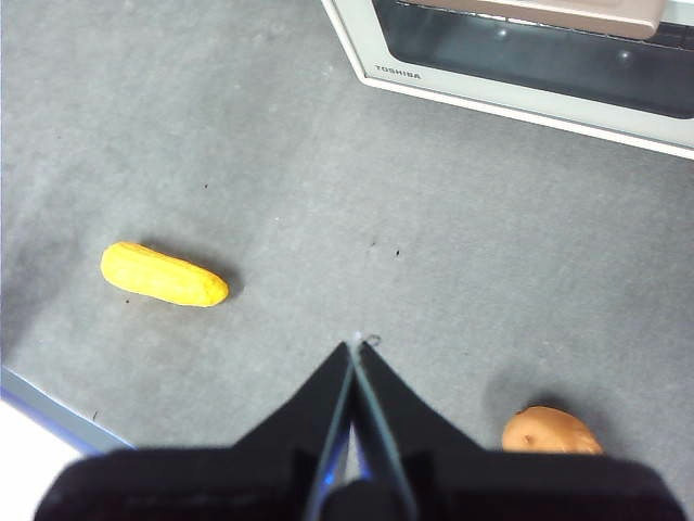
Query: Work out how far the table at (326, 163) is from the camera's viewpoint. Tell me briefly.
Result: 0.471 m.
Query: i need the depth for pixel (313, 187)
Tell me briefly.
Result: Roughly 0.469 m from the viewpoint.
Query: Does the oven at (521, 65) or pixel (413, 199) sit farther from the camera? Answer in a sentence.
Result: I'd go with pixel (413, 199).
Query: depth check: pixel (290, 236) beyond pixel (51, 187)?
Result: No
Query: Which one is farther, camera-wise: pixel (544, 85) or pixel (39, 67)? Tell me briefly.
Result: Pixel (39, 67).
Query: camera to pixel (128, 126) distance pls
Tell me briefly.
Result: Close to 0.548 m.
